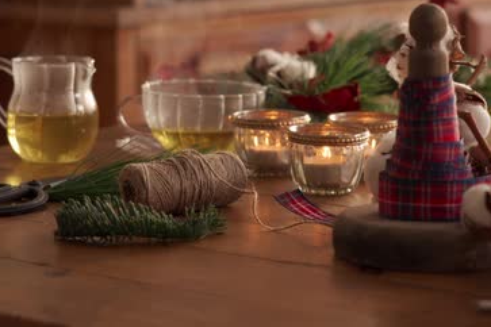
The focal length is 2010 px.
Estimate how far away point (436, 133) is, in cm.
153.6
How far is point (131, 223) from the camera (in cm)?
159.9
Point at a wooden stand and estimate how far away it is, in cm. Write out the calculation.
Location: (409, 234)
Endpoints: (414, 269), (428, 4)
Size in pixels = √((428 - 414)² + (269 - 4)²) = 265 px
Real size ≈ 20.0 cm
Distance = focal length × real size / size in pixels = 2010 × 20.0 / 265 = 151.7 cm
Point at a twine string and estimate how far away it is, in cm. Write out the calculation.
Location: (195, 185)
Endpoints: (122, 174), (322, 223)
Size in pixels = √((322 - 122)² + (223 - 174)²) = 206 px
Real size ≈ 17.2 cm
Distance = focal length × real size / size in pixels = 2010 × 17.2 / 206 = 167.8 cm
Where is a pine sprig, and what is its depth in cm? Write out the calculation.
Location: (130, 223)
Endpoints: (56, 219), (225, 226)
Size in pixels = √((225 - 56)² + (226 - 219)²) = 169 px
Real size ≈ 13.5 cm
Distance = focal length × real size / size in pixels = 2010 × 13.5 / 169 = 160.6 cm
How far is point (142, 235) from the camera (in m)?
1.605
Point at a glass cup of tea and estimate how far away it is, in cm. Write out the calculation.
Location: (195, 111)
Endpoints: (119, 116), (261, 106)
Size in pixels = √((261 - 119)² + (116 - 106)²) = 142 px
Real size ≈ 13.7 cm
Distance = focal length × real size / size in pixels = 2010 × 13.7 / 142 = 193.9 cm
